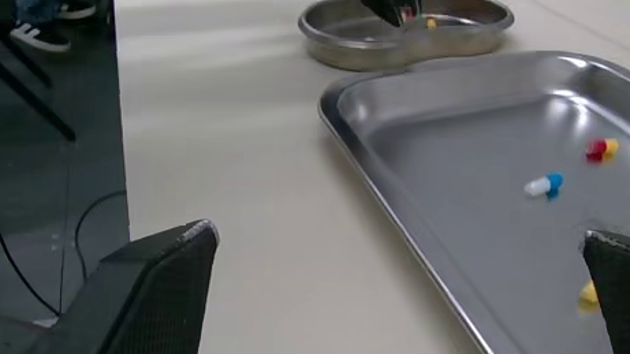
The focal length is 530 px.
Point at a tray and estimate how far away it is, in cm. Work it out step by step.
Pixel: (353, 25)
Endpoints: (307, 36), (512, 24)
Apparent size = sqrt((512 - 307)^2 + (36 - 24)^2) = 205 px
True size ≈ 16.0 cm
Distance = focal length * true size / apparent size = 530 * 16.0 / 205 = 41.4 cm
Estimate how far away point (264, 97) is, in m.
0.362
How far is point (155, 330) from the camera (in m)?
0.071
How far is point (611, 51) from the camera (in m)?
0.452
